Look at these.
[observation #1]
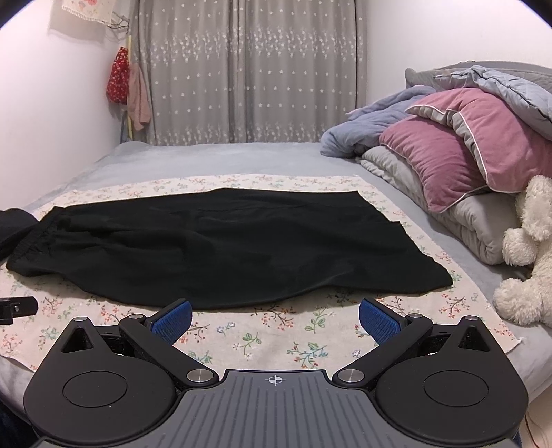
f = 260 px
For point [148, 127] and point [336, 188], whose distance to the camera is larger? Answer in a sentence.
Between point [336, 188] and point [148, 127], the one that lies farther from the camera is point [148, 127].
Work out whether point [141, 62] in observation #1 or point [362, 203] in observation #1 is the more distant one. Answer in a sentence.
Of point [141, 62] in observation #1 and point [362, 203] in observation #1, the one sitting further away is point [141, 62] in observation #1.
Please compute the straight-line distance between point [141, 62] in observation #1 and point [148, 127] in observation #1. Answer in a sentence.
In the real scene, point [141, 62] in observation #1 and point [148, 127] in observation #1 are separated by 0.674 m, point to point.
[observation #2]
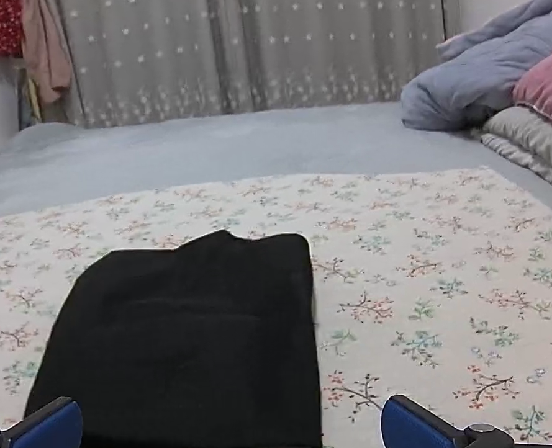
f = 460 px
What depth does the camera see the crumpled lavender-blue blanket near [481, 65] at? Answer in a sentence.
Measured from the camera, the crumpled lavender-blue blanket near [481, 65] is 0.996 m away.
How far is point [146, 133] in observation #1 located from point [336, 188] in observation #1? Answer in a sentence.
The direct distance between point [146, 133] in observation #1 and point [336, 188] in observation #1 works out to 2.002 m.
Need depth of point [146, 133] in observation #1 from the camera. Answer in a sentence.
Point [146, 133] in observation #1 lies at roughly 1.981 m from the camera.
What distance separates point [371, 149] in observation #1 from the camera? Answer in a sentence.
Point [371, 149] in observation #1 has a depth from the camera of 0.990 m.
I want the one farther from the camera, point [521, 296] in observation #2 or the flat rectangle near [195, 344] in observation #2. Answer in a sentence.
Of the two, point [521, 296] in observation #2 and the flat rectangle near [195, 344] in observation #2, the farther is point [521, 296] in observation #2.
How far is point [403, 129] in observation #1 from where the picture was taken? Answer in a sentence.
Seen from the camera, point [403, 129] in observation #1 lies at a depth of 0.709 m.
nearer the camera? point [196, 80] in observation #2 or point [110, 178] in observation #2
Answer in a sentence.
Comparing point [196, 80] in observation #2 and point [110, 178] in observation #2, the smaller distance from the camera belongs to point [110, 178] in observation #2.
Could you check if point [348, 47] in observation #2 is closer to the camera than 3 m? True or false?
true
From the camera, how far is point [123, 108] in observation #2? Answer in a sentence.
Measured from the camera, point [123, 108] in observation #2 is 2.214 m away.
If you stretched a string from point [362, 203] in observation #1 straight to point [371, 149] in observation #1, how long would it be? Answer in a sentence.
Point [371, 149] in observation #1 lies at a distance from point [362, 203] in observation #1 of about 0.506 m.
